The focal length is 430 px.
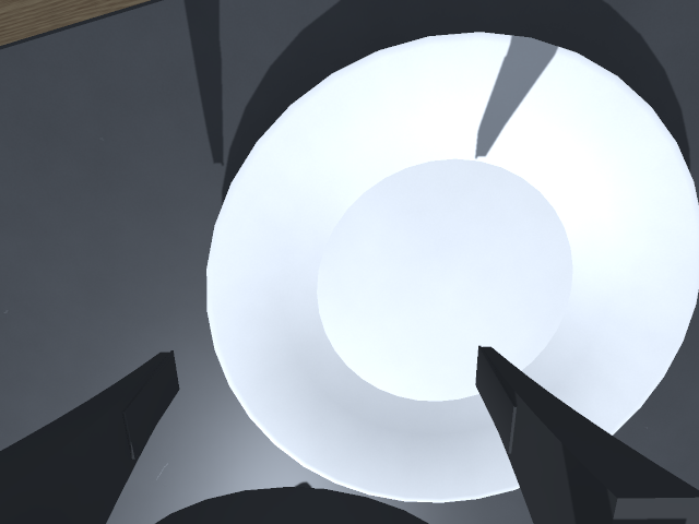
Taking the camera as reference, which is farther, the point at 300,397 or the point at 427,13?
the point at 300,397

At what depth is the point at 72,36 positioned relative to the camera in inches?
6.95

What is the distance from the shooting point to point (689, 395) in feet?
0.794

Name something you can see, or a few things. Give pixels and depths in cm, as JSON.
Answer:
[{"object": "plate", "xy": [450, 258], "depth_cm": 20.8}]

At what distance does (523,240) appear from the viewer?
207 millimetres

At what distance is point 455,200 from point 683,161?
9.2 cm

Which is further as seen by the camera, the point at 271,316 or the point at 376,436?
the point at 376,436

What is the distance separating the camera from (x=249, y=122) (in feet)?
0.621

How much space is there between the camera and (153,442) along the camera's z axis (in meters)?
0.236

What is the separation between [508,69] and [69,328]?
23.4cm

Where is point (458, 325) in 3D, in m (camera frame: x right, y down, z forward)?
(0.055, 0.033, 0.218)

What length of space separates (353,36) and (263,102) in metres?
0.047

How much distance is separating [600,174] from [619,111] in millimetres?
27

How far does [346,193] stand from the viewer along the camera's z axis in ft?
0.637

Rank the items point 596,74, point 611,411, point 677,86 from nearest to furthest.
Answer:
point 596,74, point 677,86, point 611,411

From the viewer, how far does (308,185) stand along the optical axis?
0.611 feet

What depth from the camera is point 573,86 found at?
171 millimetres

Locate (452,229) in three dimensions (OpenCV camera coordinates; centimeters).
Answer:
(4.9, -1.5, 20.3)
